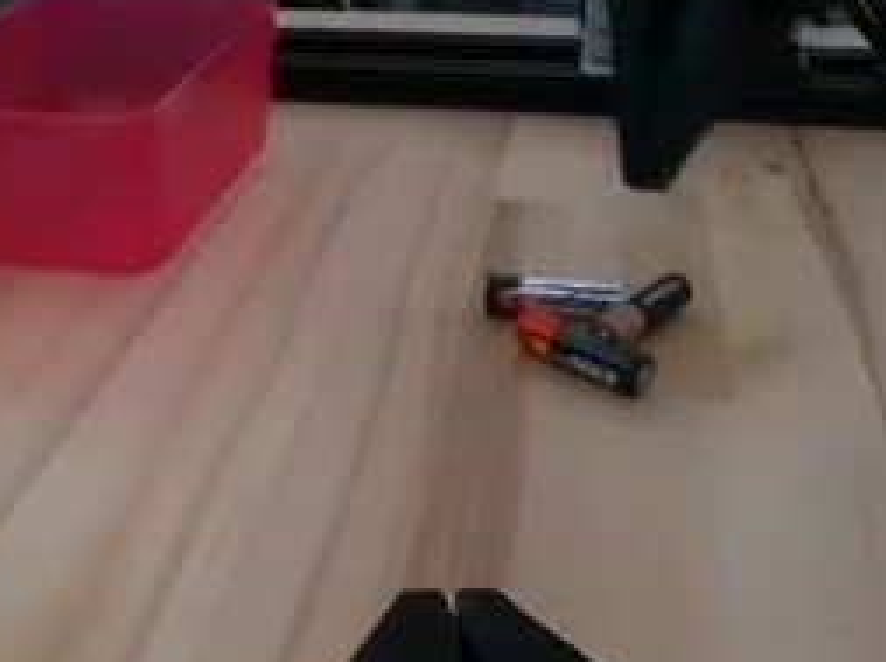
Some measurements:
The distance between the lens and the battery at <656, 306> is 15.9 in.
